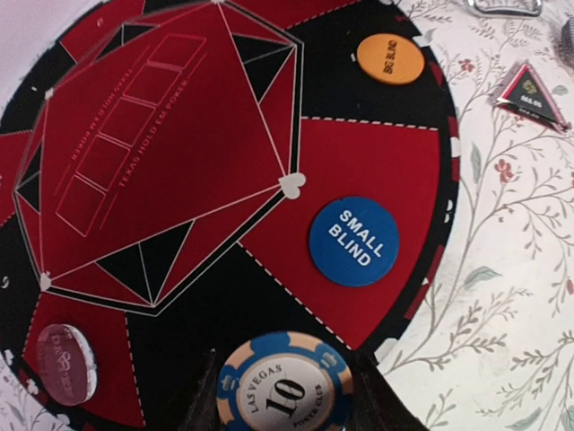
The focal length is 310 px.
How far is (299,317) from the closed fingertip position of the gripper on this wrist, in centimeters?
6.2

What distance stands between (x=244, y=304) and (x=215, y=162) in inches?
3.49

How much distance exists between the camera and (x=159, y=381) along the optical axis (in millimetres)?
155

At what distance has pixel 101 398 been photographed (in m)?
0.15

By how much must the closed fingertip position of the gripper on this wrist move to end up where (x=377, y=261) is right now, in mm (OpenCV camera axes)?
(49, -25, 61)

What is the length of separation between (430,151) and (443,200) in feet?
0.10

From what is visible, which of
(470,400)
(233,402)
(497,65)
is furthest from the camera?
(497,65)

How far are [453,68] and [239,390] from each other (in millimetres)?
236

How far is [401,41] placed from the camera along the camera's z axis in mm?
194

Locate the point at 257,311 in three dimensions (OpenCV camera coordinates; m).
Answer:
(-0.014, 0.054, 0.159)

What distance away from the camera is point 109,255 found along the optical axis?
182mm

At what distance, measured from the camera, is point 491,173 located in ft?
0.53

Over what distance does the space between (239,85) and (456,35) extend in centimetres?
18.1

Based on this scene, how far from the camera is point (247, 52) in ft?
0.69

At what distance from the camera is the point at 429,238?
15.7 cm

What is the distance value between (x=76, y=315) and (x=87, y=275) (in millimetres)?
31

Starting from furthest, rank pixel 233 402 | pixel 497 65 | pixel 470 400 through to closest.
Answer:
pixel 497 65, pixel 470 400, pixel 233 402

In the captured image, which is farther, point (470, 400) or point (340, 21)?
point (340, 21)

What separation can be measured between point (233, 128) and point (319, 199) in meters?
0.07

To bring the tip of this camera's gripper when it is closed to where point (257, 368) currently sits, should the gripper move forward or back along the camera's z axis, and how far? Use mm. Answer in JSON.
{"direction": "back", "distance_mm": 20}

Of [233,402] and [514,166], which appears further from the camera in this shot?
[514,166]

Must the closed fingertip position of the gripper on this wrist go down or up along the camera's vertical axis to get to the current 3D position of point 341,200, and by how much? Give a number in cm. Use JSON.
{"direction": "up", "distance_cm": 5.8}

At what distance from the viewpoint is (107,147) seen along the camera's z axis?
206mm

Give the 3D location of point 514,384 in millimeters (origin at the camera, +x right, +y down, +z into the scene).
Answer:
(137, 103, 126)

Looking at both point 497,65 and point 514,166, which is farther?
point 497,65

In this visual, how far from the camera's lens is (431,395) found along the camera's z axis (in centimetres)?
13.4

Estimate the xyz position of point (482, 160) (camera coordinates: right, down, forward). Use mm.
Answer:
(127, -33, 166)
